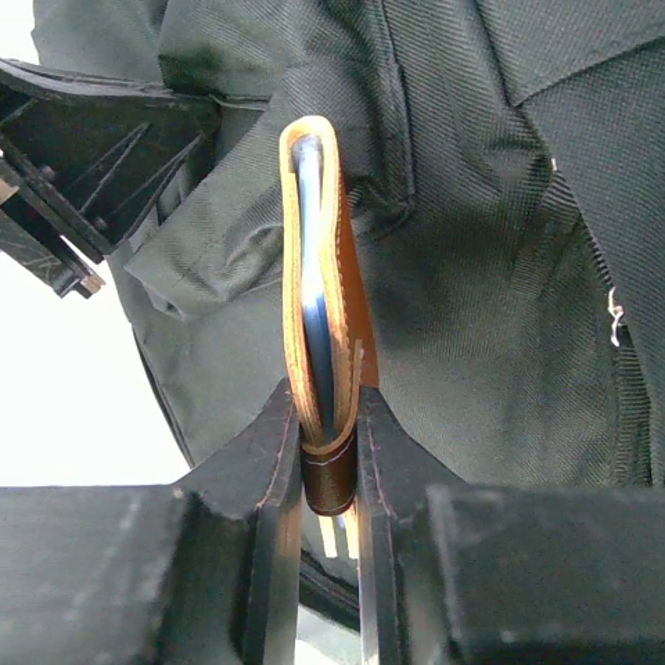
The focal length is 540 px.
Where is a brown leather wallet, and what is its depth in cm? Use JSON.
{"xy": [329, 460], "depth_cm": 11.7}
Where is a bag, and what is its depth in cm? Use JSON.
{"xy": [531, 142], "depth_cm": 14.2}
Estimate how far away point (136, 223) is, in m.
0.23
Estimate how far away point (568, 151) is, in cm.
13.5
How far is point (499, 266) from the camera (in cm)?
16.6
